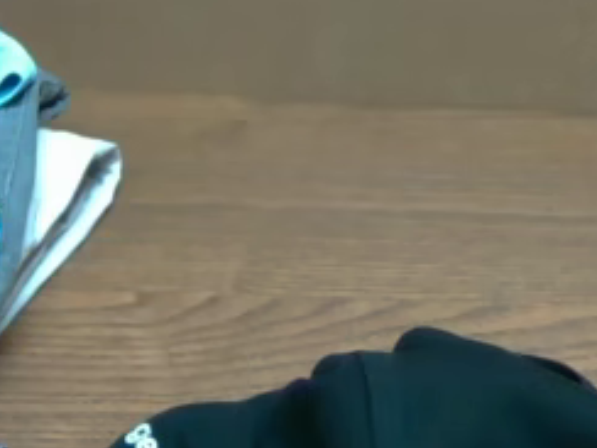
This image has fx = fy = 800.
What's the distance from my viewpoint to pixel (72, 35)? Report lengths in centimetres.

59.8 centimetres

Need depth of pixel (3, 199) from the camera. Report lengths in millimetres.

365 millimetres

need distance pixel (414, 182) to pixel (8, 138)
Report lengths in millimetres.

237 millimetres

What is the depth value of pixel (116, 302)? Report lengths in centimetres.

39.9 centimetres

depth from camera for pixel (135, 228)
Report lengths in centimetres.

45.6 centimetres

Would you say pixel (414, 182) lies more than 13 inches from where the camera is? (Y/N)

Y

